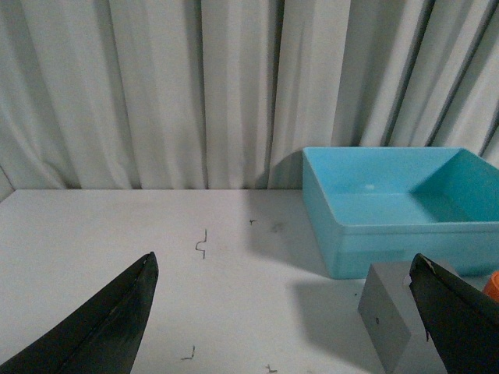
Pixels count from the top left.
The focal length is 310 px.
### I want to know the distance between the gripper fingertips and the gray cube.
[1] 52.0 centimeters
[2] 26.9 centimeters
2

